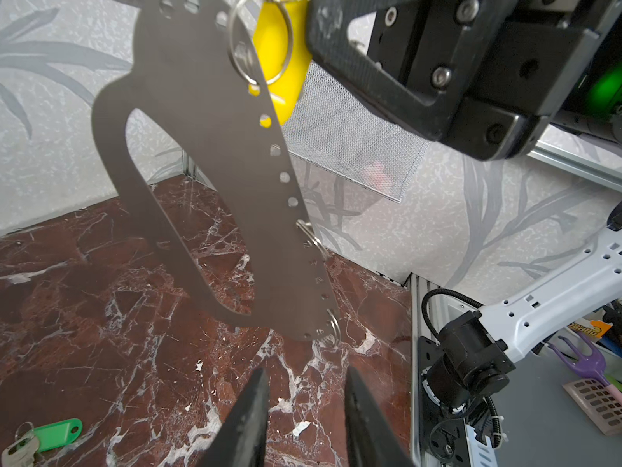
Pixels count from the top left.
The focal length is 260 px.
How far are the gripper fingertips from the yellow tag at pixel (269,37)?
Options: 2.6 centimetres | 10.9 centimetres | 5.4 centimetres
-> 10.9 centimetres
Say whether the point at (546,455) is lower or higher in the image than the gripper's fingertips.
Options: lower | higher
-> lower
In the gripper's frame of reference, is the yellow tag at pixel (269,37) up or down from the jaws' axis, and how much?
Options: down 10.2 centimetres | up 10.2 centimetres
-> up 10.2 centimetres
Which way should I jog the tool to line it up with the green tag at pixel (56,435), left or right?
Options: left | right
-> left
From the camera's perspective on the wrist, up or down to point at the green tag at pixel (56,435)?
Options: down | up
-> down
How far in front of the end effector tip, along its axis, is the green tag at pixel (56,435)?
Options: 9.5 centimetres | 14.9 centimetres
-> 9.5 centimetres
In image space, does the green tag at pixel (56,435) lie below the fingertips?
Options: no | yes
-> yes
